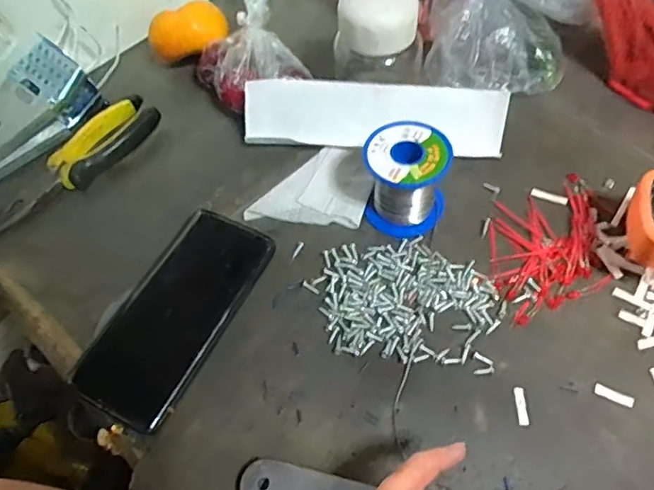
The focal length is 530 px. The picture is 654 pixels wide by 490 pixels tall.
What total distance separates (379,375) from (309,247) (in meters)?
0.11

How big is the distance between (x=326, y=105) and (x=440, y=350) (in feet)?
0.73

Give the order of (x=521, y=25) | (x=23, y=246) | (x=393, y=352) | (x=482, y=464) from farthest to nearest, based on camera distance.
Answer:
(x=521, y=25)
(x=23, y=246)
(x=393, y=352)
(x=482, y=464)

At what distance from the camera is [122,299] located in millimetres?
399

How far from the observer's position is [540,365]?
36.5 cm

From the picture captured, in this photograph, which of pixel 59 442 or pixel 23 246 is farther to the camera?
pixel 59 442

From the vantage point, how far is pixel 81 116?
480 millimetres

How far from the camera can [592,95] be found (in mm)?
502

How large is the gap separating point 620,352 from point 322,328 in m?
0.21

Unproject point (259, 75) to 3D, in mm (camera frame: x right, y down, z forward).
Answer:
(-58, -147, 464)

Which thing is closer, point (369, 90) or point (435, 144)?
point (435, 144)

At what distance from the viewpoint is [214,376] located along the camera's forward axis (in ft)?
1.22

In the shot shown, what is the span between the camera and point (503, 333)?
378mm

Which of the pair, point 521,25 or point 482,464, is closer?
point 482,464

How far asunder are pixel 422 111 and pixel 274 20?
25.9cm

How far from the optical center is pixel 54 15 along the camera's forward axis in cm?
46.6

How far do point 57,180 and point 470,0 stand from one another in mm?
389

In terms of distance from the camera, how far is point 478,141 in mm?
453

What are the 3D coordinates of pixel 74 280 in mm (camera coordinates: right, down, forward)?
(-200, 28, 425)

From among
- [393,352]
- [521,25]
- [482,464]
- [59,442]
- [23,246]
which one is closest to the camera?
[482,464]

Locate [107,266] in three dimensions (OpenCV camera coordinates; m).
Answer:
(-0.173, 0.017, 0.422)

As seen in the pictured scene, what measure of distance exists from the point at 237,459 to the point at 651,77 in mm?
474

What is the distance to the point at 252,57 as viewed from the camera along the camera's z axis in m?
0.47
